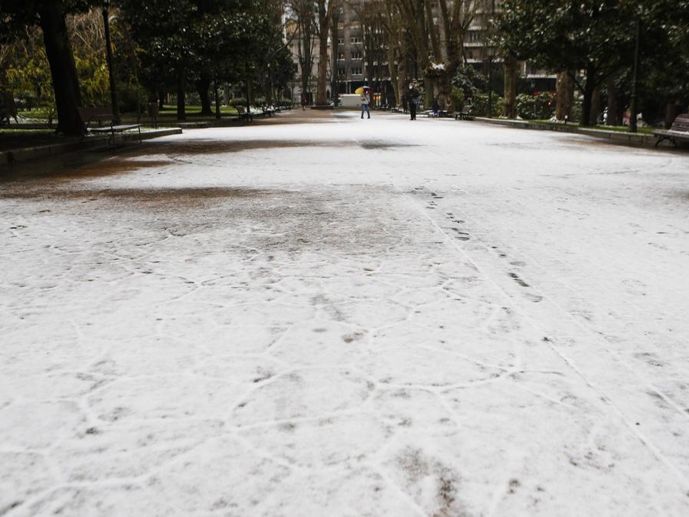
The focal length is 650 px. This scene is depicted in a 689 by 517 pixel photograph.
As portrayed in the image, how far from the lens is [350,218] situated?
20.2ft

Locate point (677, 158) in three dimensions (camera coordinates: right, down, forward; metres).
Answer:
(6.83, -2.04, 12.89)

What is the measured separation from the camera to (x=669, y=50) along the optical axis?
22.5 metres

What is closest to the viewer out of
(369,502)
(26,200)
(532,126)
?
(369,502)

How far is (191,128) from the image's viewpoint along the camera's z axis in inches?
1069

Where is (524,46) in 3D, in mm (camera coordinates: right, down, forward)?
(6877, -8121, 24462)

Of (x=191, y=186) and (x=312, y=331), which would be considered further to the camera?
(x=191, y=186)

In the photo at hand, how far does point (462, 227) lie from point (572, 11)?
20177 millimetres

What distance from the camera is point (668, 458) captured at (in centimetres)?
199

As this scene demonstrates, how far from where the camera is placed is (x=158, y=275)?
166 inches

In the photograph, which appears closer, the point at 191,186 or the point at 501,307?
the point at 501,307

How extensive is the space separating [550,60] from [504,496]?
25.1 metres

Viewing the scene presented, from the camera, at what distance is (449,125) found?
28924mm

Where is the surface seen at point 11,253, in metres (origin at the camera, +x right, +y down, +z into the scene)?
(-2.44, -0.03, 4.94)

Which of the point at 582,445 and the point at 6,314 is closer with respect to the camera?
the point at 582,445

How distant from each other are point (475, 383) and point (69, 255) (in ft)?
11.3

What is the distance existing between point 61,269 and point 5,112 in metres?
14.9

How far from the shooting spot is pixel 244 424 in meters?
2.28

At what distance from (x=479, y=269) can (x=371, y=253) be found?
0.85 metres

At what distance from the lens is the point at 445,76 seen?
3921 centimetres

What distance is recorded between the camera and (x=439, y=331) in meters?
3.12

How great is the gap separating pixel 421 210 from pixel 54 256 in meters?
3.38

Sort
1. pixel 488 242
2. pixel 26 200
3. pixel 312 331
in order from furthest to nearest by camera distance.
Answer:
pixel 26 200 > pixel 488 242 > pixel 312 331
